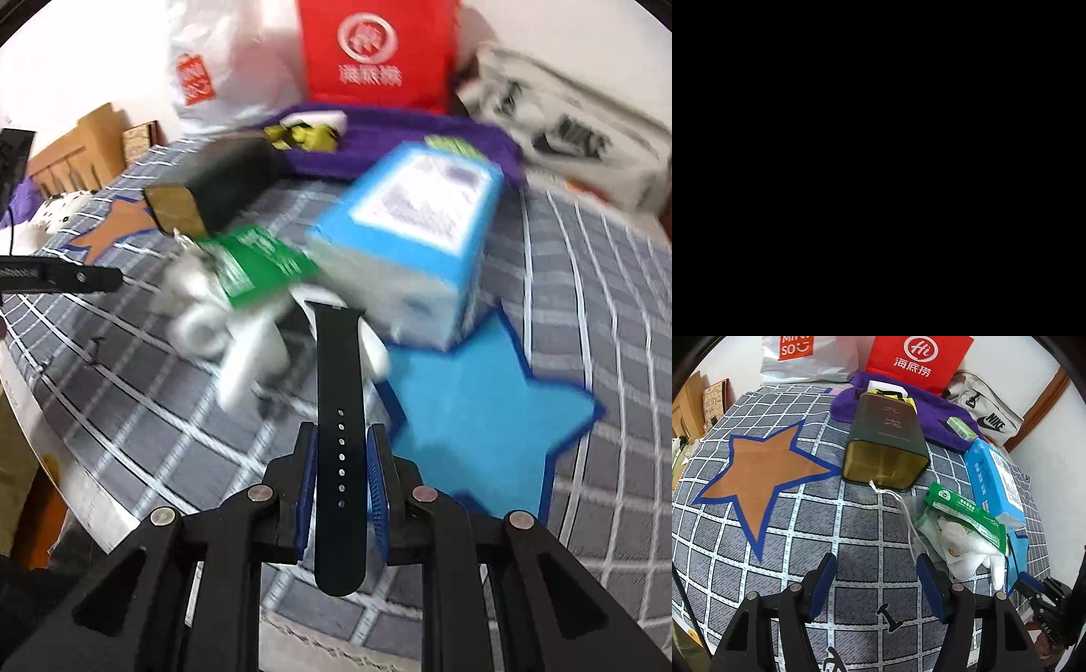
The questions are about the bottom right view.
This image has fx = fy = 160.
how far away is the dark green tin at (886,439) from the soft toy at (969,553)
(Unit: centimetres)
Around 13.6 centimetres
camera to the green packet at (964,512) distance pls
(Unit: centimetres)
Around 15.9 centimetres
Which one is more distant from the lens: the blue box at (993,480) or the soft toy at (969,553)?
The blue box
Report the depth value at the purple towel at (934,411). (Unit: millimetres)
Around 326 millimetres
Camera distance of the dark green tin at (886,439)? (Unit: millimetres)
Around 126 millimetres
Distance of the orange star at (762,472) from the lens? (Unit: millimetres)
Around 142 millimetres
